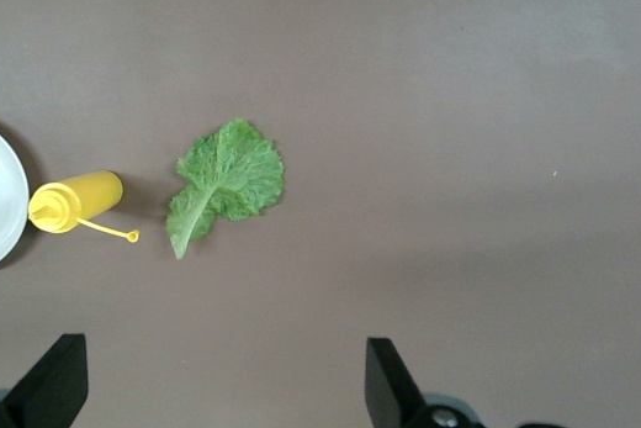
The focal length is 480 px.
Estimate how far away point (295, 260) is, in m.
0.59
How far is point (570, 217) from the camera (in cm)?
57.8
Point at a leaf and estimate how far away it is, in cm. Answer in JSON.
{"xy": [232, 167], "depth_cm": 55.8}
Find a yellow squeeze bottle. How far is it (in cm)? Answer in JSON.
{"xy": [65, 204], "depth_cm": 43.3}
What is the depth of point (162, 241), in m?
0.59
